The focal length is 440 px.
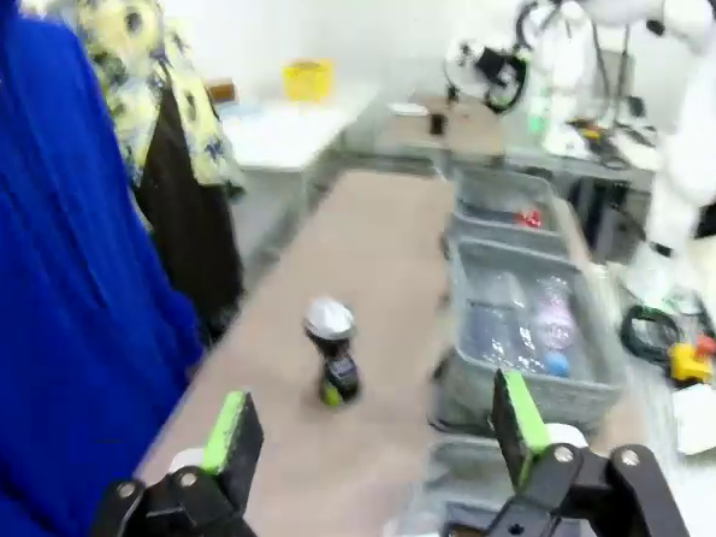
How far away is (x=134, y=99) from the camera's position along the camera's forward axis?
0.839 metres

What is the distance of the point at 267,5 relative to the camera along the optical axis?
220.1 centimetres

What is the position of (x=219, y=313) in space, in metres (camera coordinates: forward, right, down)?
(1.165, -0.384, 0.124)

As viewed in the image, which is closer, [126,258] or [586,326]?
[126,258]

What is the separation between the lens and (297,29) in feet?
8.603

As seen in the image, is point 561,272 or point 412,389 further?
point 561,272

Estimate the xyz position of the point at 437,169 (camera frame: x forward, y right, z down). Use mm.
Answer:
(2040, 381, -478)

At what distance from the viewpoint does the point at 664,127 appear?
2.700m

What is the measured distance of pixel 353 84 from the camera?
255.2 centimetres

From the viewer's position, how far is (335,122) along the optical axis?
66.01 inches

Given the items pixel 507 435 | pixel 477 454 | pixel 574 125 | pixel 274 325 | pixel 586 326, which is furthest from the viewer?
pixel 574 125

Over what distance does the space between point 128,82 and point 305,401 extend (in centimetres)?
79.3

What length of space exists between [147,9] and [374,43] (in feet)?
8.449

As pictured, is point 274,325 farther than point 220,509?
Yes

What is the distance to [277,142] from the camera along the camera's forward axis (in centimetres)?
141.6

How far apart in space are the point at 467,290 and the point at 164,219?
69.7 cm

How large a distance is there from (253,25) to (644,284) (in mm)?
2231

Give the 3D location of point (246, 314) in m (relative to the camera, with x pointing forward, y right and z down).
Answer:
(0.665, -0.175, 0.072)

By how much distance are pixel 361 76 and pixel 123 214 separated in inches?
121.34

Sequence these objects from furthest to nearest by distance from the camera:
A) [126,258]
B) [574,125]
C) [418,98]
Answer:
[418,98] → [574,125] → [126,258]

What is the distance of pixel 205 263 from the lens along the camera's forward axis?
41.80 inches

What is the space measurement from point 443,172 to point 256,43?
49.77 inches

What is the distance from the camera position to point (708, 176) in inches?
25.02
